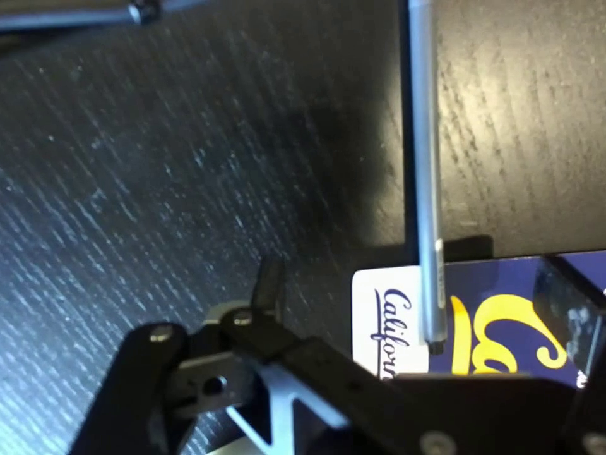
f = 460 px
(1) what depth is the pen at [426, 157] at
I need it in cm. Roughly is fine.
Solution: From the viewpoint of this photo, the pen at [426, 157] is 16 cm away.
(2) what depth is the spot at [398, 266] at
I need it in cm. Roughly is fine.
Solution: From the viewpoint of this photo, the spot at [398, 266] is 17 cm away.
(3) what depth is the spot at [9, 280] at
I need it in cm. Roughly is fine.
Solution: From the viewpoint of this photo, the spot at [9, 280] is 16 cm away.
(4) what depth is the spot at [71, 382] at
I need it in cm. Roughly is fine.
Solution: From the viewpoint of this photo, the spot at [71, 382] is 17 cm away.
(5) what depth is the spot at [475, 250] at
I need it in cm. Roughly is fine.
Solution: From the viewpoint of this photo, the spot at [475, 250] is 17 cm away.
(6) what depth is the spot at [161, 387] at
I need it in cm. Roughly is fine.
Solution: From the viewpoint of this photo, the spot at [161, 387] is 9 cm away.
